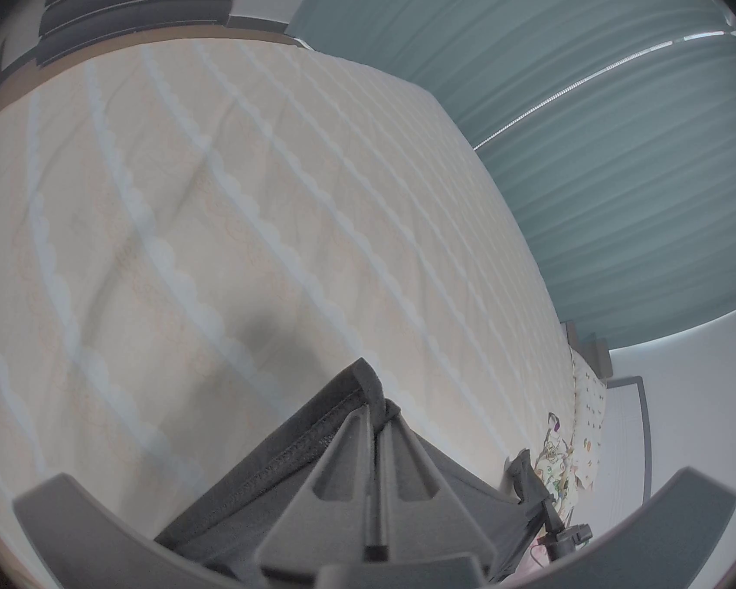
What's the z-distance of pixel x=407, y=398 from the camera? Give it in m. Format: JSON
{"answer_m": 0.215}
Quick one: pixel x=238, y=177 or pixel x=553, y=200, which is farther out from the camera? Format: JSON
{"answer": "pixel x=553, y=200"}
farther from camera: pixel x=278, y=163 or pixel x=535, y=314? Format: JSON
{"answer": "pixel x=535, y=314"}
